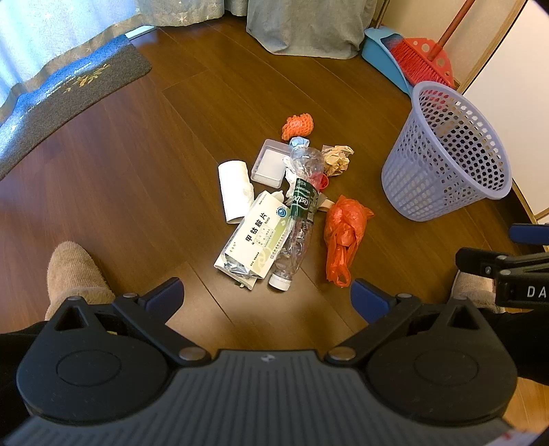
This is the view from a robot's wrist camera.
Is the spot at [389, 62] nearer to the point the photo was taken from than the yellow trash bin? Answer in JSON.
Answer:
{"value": null}
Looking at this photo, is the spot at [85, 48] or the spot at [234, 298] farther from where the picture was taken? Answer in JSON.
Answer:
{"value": "spot at [85, 48]"}
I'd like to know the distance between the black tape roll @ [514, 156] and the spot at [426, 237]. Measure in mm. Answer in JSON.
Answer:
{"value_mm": null}
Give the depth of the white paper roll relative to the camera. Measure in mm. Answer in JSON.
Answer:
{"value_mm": 391}
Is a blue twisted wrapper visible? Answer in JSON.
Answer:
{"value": false}
